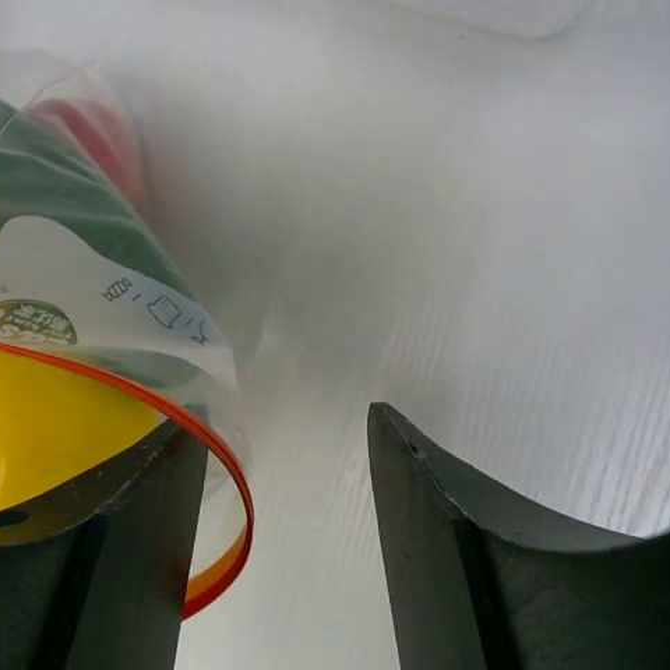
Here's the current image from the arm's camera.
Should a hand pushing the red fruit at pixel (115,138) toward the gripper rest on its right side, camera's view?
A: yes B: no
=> B
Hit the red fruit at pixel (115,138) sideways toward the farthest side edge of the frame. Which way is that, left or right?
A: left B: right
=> B
